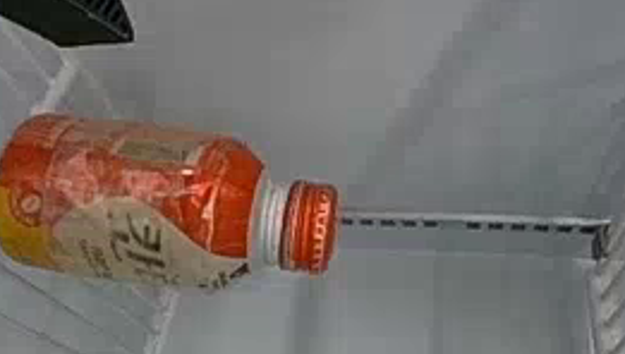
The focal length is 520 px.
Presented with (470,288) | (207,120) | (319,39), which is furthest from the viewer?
(470,288)

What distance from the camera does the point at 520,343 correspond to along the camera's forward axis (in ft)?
1.066

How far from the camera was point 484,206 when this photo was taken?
0.323 metres

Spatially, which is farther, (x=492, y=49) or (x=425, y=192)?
(x=425, y=192)

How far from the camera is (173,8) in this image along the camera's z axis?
0.771 ft

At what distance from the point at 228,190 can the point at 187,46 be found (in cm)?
9.6

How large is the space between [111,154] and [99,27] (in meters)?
0.047

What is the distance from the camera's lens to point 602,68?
22.5 centimetres

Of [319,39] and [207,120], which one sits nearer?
[319,39]

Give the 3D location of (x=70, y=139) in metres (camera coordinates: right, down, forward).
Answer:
(-0.092, -0.014, 0.200)

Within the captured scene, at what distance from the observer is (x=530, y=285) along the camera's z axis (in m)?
0.343

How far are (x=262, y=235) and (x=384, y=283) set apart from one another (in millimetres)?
185

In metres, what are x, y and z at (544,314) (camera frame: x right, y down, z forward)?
(0.152, 0.090, 0.332)

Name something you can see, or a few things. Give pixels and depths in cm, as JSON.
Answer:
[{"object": "bottle", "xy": [128, 204], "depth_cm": 18.8}]

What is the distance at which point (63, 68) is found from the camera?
25.1 centimetres

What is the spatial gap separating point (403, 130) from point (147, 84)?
137 mm

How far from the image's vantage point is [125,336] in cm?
34.0

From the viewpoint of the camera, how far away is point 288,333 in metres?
0.351
